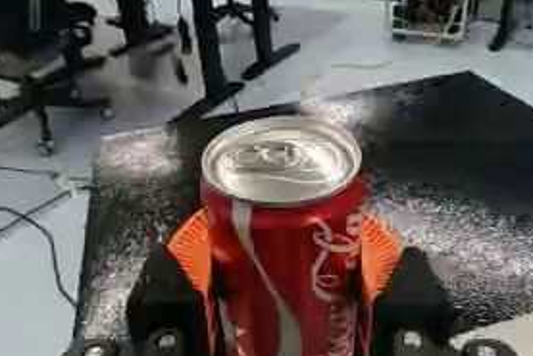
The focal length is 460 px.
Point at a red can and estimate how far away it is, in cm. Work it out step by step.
Location: (251, 160)
Edge pixels: (214, 257), (358, 257)
Apparent size = 358 - 214 = 144 px
Actual size ≈ 5.1 cm
Distance from the camera = focal length * actual size / apparent size = 460 * 5.1 / 144 = 16.3 cm
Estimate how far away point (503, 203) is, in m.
0.385
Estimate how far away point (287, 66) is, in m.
2.759
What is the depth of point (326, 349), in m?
0.183
